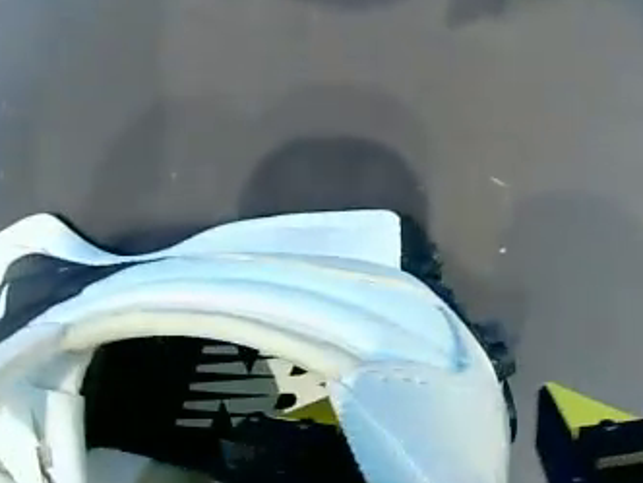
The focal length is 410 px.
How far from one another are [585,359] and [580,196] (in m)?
0.077

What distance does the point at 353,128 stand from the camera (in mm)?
148

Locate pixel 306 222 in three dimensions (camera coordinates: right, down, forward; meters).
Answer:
(-0.005, -0.007, 0.142)

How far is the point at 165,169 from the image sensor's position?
0.507 ft

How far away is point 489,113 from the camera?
0.143m

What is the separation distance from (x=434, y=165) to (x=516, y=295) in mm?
63

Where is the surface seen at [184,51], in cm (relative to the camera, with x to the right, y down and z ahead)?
(-6.1, -7.4, 14.9)

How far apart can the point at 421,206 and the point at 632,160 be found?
10.0cm

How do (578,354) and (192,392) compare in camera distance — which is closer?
(192,392)

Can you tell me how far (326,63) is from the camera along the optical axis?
0.145 metres

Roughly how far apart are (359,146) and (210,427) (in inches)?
4.37

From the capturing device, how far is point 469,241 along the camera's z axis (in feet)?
0.490

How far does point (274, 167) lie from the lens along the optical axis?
5.96 inches

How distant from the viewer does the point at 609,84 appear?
0.446ft

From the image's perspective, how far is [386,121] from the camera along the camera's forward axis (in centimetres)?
14.6

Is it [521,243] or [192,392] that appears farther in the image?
[521,243]

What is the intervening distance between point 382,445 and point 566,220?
0.128 metres

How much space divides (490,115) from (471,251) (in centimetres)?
5.4

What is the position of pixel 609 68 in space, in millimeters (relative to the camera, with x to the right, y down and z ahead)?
(120, -79, 135)

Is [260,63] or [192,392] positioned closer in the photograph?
[192,392]

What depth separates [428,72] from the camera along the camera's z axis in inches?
5.62
